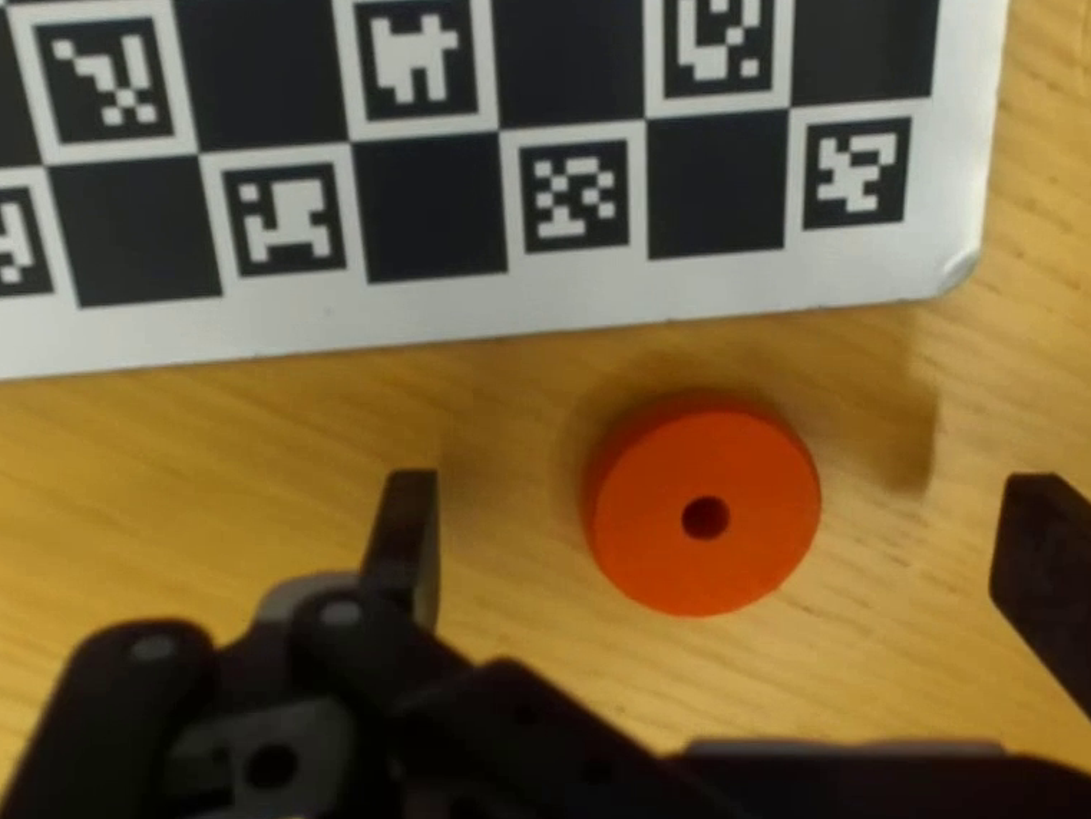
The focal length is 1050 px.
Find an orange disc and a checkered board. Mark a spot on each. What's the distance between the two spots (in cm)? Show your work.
Orange disc: pixel (700, 482), depth ≈ 16.1 cm
Checkered board: pixel (76, 105), depth ≈ 13.6 cm
Offset across the image ≈ 9.9 cm
Depth offset = 16.1 - 13.6 = 2.5 cm
Total distance = sqrt(offset across the image^2 + depth offset^2) = sqrt(9.9^2 + 2.5^2) = 10.2 cm
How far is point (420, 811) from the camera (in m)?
0.095
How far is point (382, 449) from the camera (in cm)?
16.5
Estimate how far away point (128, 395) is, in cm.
15.9
